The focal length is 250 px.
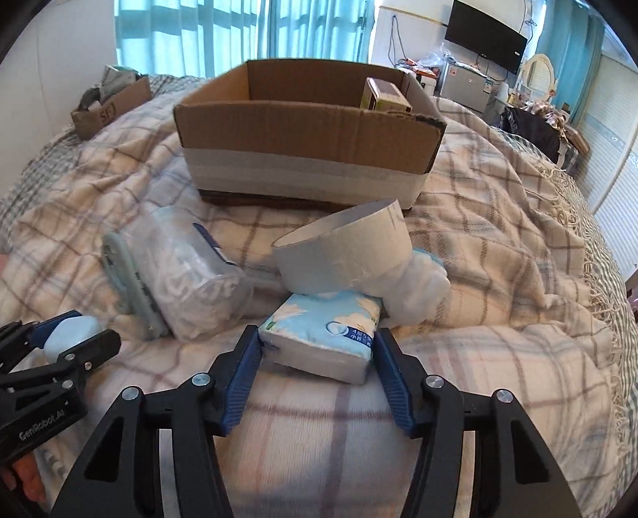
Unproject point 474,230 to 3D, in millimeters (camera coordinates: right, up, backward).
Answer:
(157, 30, -220)

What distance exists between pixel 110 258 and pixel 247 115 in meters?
0.173

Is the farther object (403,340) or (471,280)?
(471,280)

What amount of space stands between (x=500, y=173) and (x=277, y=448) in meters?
0.395

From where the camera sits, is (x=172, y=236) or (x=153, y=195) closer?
(x=172, y=236)

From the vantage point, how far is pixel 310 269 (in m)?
0.127

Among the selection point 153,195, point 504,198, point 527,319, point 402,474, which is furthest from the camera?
point 504,198

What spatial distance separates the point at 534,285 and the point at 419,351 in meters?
0.169

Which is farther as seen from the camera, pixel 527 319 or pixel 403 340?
pixel 527 319

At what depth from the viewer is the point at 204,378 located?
0.072 meters

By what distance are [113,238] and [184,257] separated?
84mm

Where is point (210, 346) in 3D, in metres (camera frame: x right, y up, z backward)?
(-0.065, -0.052, -0.135)

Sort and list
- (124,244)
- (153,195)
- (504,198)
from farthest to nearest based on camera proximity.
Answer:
(504,198)
(153,195)
(124,244)

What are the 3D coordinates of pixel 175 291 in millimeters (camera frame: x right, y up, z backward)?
(-88, -19, -136)

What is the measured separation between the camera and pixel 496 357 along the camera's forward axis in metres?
0.110

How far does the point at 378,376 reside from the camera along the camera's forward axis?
10.3 centimetres

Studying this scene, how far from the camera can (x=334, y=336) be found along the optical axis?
0.343 ft

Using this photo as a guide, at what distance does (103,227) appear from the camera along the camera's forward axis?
0.670 feet

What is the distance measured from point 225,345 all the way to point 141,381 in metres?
0.059

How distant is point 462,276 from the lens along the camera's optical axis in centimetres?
16.9

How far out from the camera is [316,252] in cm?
12.1

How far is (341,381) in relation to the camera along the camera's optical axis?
10.5cm

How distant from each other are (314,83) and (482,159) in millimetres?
263
